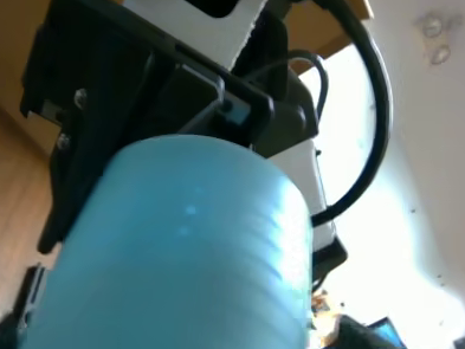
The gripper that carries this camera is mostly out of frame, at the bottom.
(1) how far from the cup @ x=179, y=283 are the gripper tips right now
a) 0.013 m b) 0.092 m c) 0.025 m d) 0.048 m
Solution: c)
